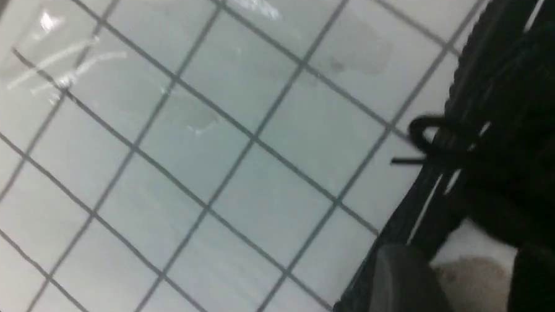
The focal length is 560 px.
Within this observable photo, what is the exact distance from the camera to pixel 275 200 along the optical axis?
0.855 feet

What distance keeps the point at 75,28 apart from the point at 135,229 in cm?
10.7

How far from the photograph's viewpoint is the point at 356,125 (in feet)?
0.825

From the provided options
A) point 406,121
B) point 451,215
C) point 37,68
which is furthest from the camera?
point 37,68

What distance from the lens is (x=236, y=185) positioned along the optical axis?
0.265 m

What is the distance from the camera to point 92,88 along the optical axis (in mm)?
279

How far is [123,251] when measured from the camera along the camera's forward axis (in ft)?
0.912

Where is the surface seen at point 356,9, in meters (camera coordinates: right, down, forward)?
(0.035, -0.065, 0.250)

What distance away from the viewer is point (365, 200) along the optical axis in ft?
0.825

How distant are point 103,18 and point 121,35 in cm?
1.3

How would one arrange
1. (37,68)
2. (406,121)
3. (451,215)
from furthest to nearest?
(37,68)
(406,121)
(451,215)

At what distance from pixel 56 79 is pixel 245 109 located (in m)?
0.103

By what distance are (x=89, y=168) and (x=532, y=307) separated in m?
0.226

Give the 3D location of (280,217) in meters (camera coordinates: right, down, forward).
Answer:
(0.001, 0.029, 0.260)

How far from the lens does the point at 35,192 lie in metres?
0.289

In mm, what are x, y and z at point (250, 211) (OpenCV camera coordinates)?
(-13, 26, 264)

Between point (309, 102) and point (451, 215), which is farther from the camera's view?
point (309, 102)

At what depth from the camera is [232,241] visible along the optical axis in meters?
0.266

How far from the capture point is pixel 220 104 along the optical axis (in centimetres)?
26.5

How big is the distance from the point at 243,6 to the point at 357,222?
0.113 m

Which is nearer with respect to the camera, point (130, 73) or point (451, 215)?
point (451, 215)

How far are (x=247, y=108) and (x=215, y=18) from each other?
4.6cm
